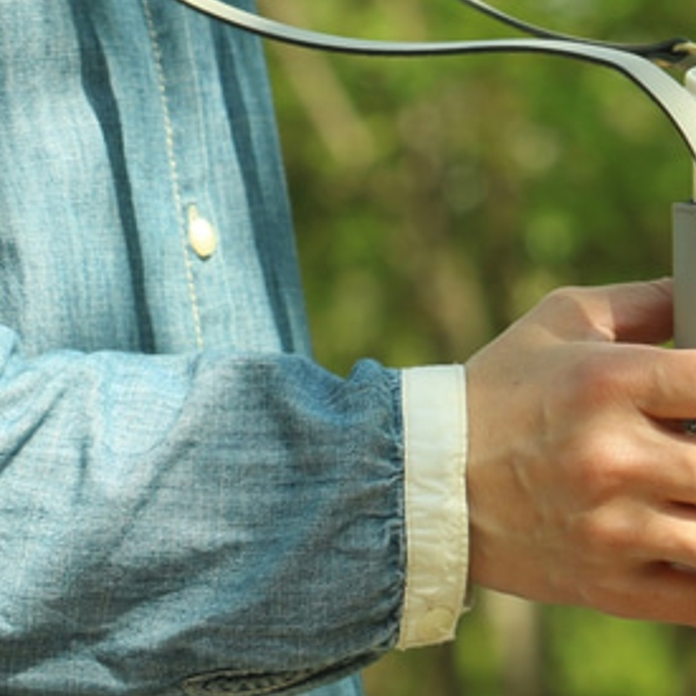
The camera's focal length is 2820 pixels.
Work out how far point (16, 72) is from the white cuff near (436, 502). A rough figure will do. Somewhere around 215 millimetres.
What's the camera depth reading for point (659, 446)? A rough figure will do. Close to 809 millimetres.
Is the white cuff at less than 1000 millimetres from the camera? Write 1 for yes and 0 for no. 1
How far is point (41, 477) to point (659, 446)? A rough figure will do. 180 millimetres or so.
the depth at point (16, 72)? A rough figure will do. Point (16, 72) sits about 931 millimetres away.
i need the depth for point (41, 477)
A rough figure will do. Depth: 822 millimetres.
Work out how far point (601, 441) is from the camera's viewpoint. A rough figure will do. I'd estimate 810 millimetres.
